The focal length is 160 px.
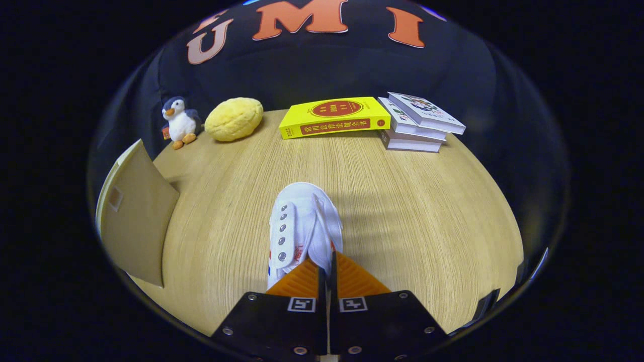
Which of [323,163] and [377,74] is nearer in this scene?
[323,163]

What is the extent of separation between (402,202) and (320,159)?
181 millimetres

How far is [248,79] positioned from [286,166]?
521 millimetres

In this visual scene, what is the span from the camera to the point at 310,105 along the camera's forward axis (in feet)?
1.379

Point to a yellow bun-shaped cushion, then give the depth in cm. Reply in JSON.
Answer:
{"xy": [234, 118], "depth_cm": 32.3}

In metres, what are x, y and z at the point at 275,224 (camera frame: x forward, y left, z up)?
(0.151, 0.049, -0.041)

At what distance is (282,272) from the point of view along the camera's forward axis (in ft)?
0.392

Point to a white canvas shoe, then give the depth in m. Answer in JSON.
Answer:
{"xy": [300, 227], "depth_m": 0.145}

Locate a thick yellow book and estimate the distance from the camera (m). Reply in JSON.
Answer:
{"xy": [334, 117], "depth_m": 0.341}

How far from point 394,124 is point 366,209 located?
24.2cm

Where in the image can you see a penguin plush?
[179,122]

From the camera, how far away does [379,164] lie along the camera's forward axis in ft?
1.024

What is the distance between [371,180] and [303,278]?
0.224 metres

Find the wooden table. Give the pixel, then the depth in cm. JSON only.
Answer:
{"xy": [412, 201], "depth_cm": 25.3}

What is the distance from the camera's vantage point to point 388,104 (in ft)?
1.365

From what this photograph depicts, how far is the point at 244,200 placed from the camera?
254 mm

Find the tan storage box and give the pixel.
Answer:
(138, 218)

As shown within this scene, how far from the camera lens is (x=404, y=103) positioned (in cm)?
35.8

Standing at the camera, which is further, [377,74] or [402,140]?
[377,74]

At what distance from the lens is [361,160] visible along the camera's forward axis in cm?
32.1

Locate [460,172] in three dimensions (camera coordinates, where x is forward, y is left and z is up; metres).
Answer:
(0.306, -0.324, 0.041)

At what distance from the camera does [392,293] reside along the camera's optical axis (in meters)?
0.070
